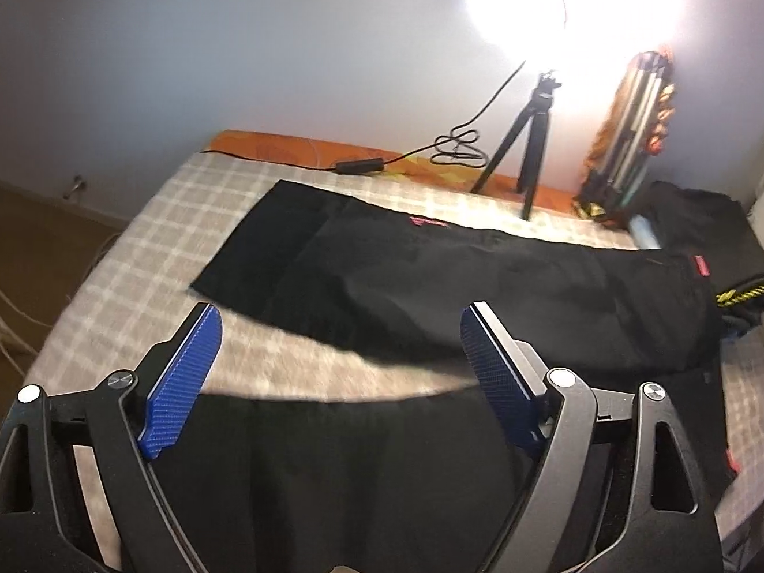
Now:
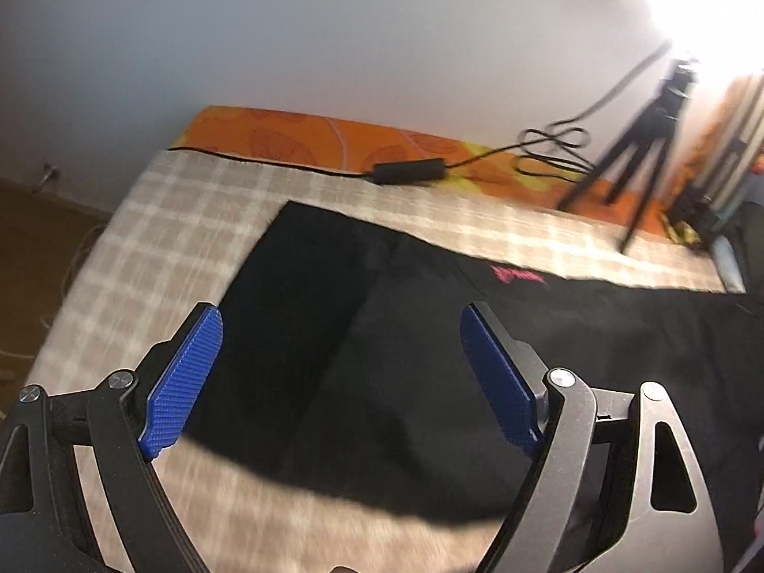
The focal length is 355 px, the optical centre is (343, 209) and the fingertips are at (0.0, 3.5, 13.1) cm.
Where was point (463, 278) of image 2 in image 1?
[388, 220]
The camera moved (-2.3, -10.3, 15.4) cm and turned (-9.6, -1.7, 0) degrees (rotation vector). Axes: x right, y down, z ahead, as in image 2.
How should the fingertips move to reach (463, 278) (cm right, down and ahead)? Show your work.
Same point in image 1: (388, 220)
Lens distortion: small
With the camera's turn undone = (388, 220) rotated by (9.6, 1.7, 0) degrees = (399, 160)
Disparity in y = 160 − 278 = -118 px
Pixels from centre = 160 − 209 = -49 px
Depth = (focal length × move down − pixels from centre × move ahead) ÷ disparity = (355 × (-10.3) − (-49) × 15.4) ÷ (-118) = (-3656.5 − (-754.6)) ÷ (-118) = -2901.9 ÷ (-118) = 24.6 cm
Right of the camera ≈ 8.8 cm
Down from the camera ≈ 5.1 cm
From the fingertips = (right, down, depth) − fingertips = (8.8, 5.1, 24.6) − (0.0, 3.5, 13.1) = (8.8, 1.6, 11.5) cm
Between the fingers? no
